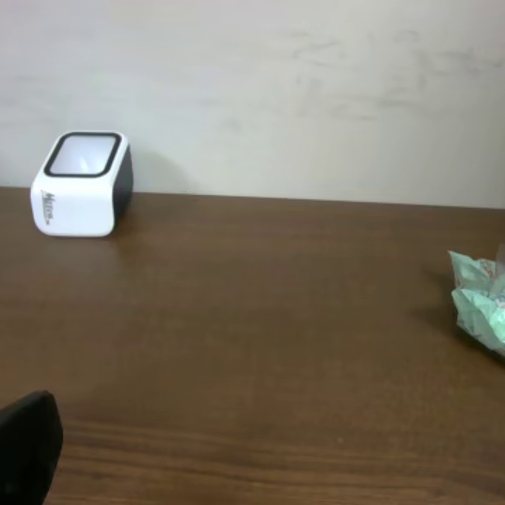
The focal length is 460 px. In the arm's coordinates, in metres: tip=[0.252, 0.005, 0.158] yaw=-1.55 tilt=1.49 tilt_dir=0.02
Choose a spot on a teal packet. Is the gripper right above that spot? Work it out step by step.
Teal packet: pixel (491, 293)
Where the gripper would land: below the image
Gap right in the image ≈ 0.168 m
Gap up in the image ≈ 0.236 m
Image right, in the arm's axes = (cos(yaw), sin(yaw)) = (cos(-1.55), sin(-1.55)) = (0.021, -1.000)
Image up, in the arm's axes = (-sin(yaw), cos(yaw)) = (1.000, 0.021)
Move = gap right · image right + gap up · image up = 0.168 · (0.021, -1.000) + 0.236 · (1.000, 0.021) = (0.240, -0.163) m
Goal = tip + move = (0.252, 0.005) + (0.240, -0.163) = (0.492, -0.158) m
Length of the move = √(0.240² + (-0.163)²) = 0.290 m
Lined up (within 0.02 m)? 0.290 ≥ 0.02, so no
